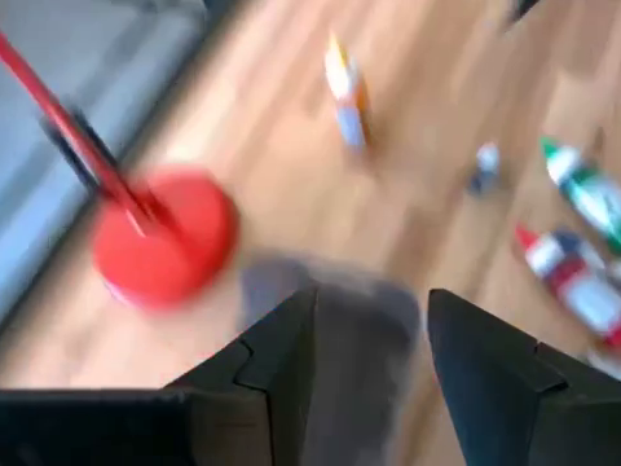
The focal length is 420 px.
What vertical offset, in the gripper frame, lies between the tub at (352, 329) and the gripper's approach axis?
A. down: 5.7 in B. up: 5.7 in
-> A
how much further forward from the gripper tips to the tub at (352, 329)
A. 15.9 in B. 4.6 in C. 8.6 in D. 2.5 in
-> C
